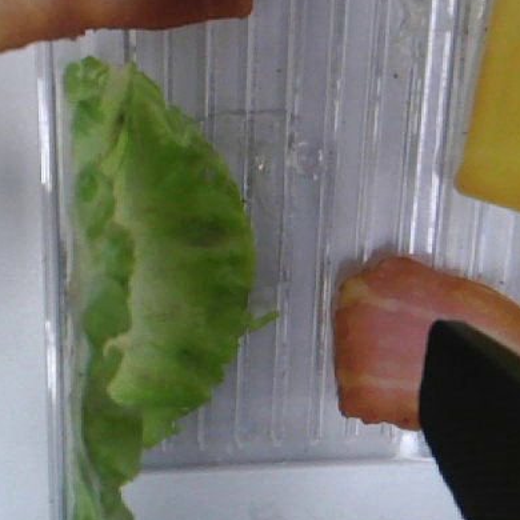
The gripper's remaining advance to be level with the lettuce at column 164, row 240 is 6 centimetres.
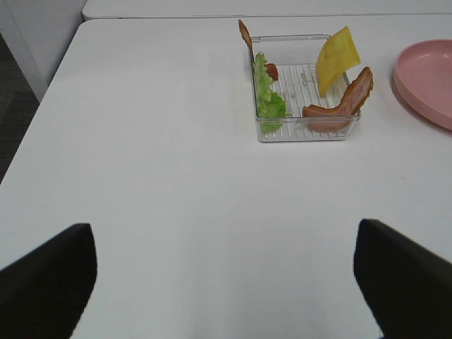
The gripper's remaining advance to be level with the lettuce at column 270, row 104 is 37 centimetres.
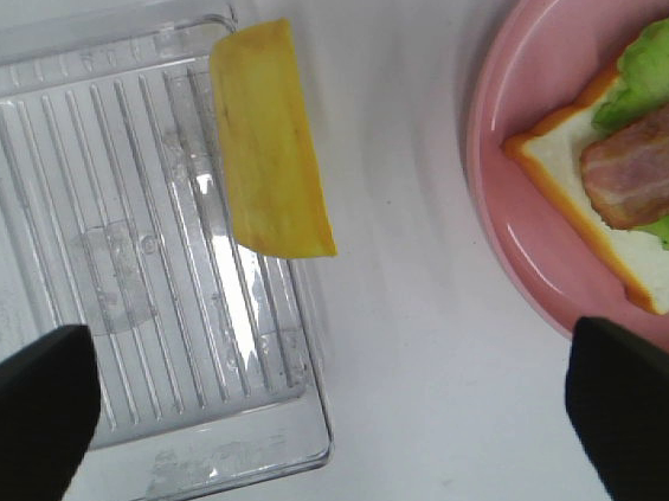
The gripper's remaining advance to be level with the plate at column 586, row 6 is 19 centimetres.
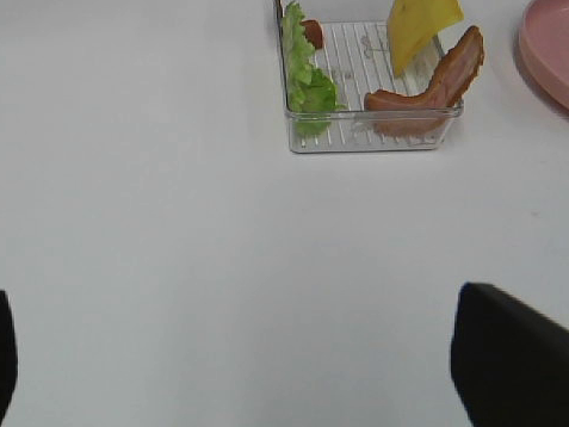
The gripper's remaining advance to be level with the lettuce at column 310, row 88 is 37 centimetres.
